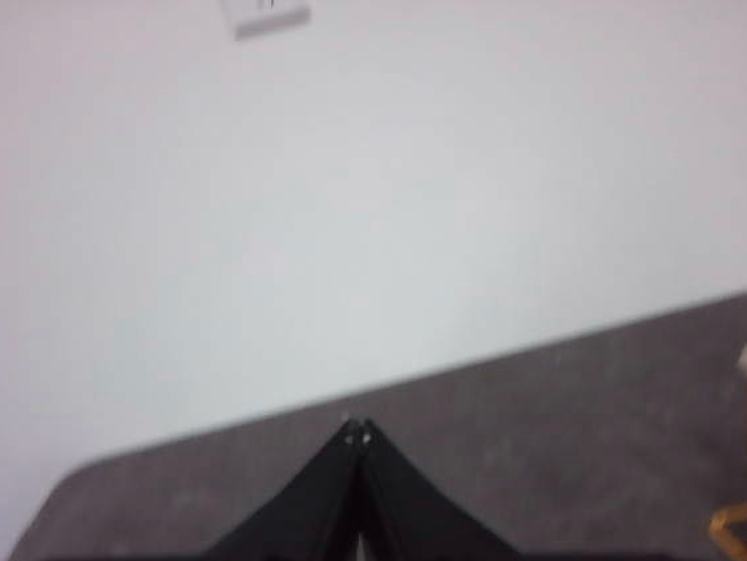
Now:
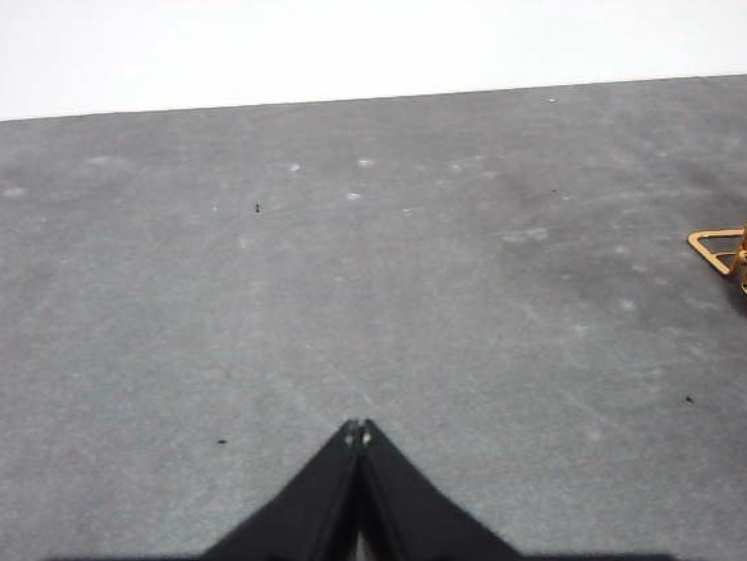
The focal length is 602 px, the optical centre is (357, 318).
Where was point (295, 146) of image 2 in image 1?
hidden
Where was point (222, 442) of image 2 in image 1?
out of view
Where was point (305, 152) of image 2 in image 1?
hidden
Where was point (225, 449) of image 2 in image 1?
out of view
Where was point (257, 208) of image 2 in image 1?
hidden
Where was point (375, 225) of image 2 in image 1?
hidden
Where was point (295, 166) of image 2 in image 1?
hidden
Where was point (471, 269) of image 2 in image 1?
out of view
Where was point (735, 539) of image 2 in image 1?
out of view
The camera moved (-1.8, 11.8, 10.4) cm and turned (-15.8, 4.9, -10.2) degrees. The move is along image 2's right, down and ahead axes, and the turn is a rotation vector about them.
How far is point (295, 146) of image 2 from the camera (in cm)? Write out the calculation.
In image 1: hidden, so can't triangulate
Depth: about 57.7 cm
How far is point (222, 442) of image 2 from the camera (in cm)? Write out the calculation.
In image 1: out of view, so can't triangulate
Depth: about 27.6 cm
